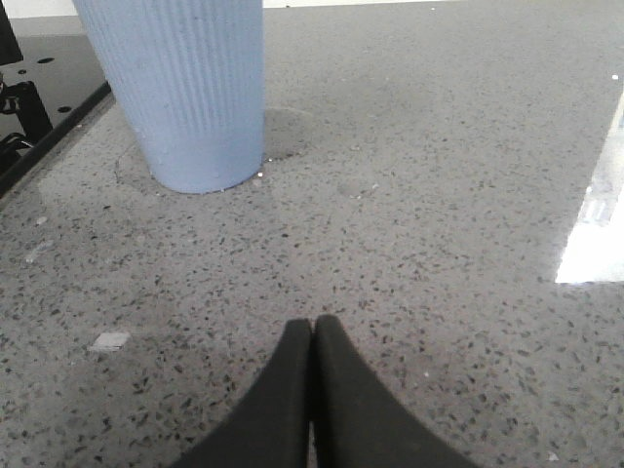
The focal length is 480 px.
What is the depth value of the pale blue ribbed cup located at (180, 88)?
18.9 cm

For this image, determine the depth of the surface at (18, 353).
15.8 cm

Find the distance between the surface at (18, 353) and the pale blue ribbed cup located at (180, 88).
11.0 cm

Please tell me the depth of the surface at (132, 199) as seen from the camera.
22.6 cm

